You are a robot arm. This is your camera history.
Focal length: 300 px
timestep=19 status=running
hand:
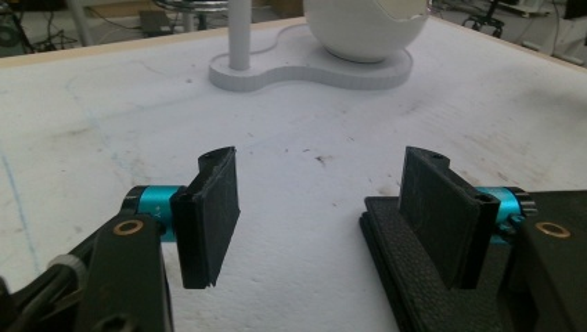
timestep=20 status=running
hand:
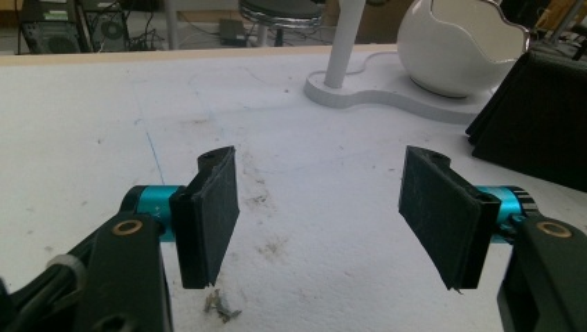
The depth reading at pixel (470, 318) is 16.2cm.
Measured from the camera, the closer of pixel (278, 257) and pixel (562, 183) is pixel (278, 257).
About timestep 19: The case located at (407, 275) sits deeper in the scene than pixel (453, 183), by 6.7cm.
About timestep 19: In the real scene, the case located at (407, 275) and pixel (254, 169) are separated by 11.6cm, point to point.
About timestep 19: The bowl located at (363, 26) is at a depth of 28.6cm.
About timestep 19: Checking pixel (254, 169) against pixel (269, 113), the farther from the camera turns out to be pixel (269, 113).
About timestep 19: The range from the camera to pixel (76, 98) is 24.7cm.
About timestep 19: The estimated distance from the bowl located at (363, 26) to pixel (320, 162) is 15.2cm.
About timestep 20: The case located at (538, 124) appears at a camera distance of 25.5cm.
